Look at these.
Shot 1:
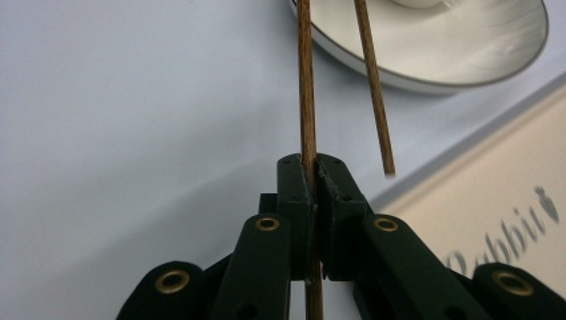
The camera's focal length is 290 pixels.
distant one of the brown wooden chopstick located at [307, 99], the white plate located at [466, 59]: white plate
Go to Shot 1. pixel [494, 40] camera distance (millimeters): 205
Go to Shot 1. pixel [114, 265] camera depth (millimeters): 132
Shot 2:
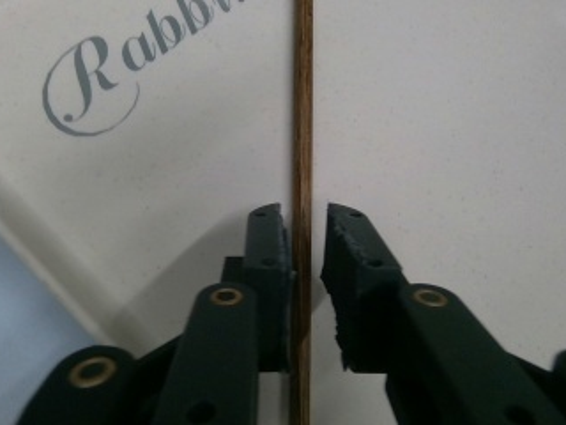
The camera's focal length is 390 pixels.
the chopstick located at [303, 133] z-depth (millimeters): 131
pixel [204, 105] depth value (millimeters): 131
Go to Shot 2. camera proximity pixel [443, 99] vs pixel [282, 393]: pixel [282, 393]
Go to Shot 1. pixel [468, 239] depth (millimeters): 152
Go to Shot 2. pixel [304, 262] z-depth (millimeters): 102
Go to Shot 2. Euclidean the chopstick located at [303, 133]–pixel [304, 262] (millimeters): 49
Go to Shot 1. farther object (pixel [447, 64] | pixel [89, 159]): pixel [447, 64]
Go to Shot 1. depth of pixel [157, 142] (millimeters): 159
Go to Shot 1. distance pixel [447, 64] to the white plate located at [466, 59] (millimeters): 16
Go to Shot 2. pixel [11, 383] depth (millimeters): 97
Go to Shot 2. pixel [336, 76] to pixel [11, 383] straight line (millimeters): 140
